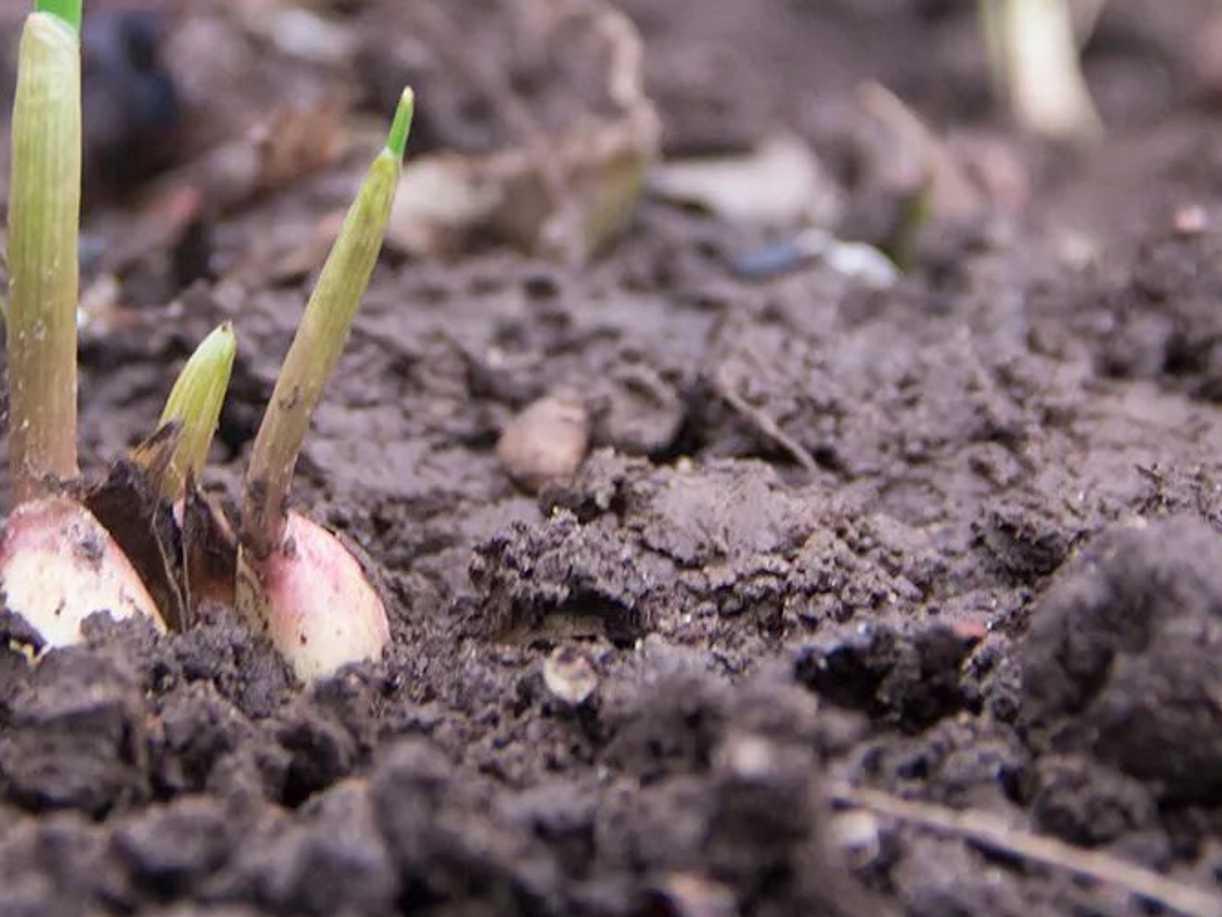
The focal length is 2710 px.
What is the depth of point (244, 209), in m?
0.41
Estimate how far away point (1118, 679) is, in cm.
26.7
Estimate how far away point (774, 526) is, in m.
0.32
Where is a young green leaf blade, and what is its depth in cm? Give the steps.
Pixel: (321, 343)
Opposite edges: (247, 553), (408, 88)
Size in the image = √((408 − 247)² + (553 − 88)²) = 492 px
True size ≈ 5.3 cm
Depth = focal length × true size / size in the image = 2710 × 5.3 / 492 = 29.2 cm
